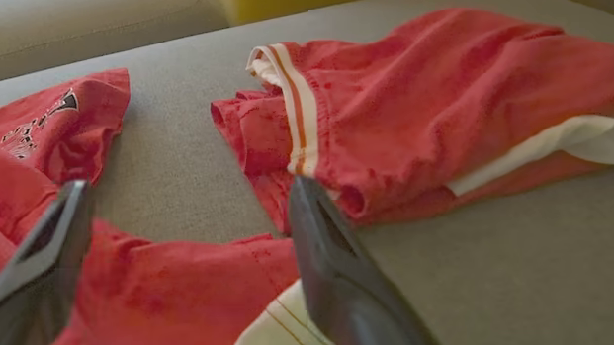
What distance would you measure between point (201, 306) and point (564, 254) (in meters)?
0.14

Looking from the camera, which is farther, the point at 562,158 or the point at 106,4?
the point at 106,4

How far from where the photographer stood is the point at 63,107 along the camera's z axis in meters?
0.26

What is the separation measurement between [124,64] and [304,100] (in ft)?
0.62

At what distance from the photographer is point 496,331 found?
19.8cm

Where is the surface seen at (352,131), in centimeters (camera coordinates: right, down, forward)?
(2.0, -1.8, 23.6)

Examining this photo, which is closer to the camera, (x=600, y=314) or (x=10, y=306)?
(x=10, y=306)

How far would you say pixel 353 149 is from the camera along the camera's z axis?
228 millimetres

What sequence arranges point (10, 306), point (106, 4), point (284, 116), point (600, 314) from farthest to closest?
1. point (106, 4)
2. point (284, 116)
3. point (600, 314)
4. point (10, 306)

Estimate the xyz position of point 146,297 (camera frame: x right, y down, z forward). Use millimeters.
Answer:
(-60, 48, 185)

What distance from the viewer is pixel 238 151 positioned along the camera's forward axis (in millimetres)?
260

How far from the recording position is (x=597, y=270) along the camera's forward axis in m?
0.22

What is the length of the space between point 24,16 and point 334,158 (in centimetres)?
55.5

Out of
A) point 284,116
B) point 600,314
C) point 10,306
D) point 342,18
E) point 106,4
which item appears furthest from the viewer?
point 106,4

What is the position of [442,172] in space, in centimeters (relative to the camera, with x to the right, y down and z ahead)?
(5.6, -0.1, 23.0)

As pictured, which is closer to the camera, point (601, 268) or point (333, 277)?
point (333, 277)

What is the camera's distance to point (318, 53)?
0.30 meters

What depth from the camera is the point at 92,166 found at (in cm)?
25.5

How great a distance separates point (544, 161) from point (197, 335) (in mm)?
180

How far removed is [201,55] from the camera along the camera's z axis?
374 millimetres

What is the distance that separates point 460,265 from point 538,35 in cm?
16.0

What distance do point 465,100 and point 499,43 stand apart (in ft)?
0.24

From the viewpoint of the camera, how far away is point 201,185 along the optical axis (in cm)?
25.1
